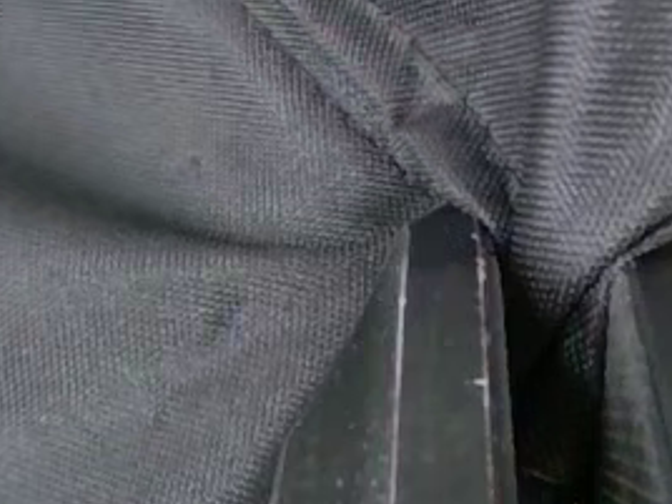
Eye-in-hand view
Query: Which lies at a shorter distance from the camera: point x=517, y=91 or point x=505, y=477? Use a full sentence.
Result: Comparing point x=517, y=91 with point x=505, y=477, the nearer to the camera is point x=505, y=477.
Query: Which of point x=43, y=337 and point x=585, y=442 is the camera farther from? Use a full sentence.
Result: Between point x=585, y=442 and point x=43, y=337, the one that lies farther from the camera is point x=43, y=337.
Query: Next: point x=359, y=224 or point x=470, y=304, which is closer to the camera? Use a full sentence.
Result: When point x=359, y=224 and point x=470, y=304 are compared by distance to the camera, the closer is point x=470, y=304.
